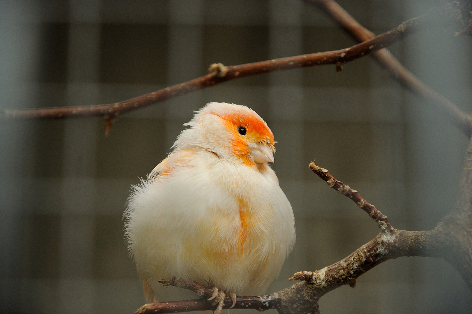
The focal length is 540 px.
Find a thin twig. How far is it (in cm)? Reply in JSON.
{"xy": [352, 196], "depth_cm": 18.5}
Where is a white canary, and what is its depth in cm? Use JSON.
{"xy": [213, 207], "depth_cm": 21.4}
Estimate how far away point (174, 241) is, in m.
0.214
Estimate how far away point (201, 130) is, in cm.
24.0
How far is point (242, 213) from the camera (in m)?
0.219
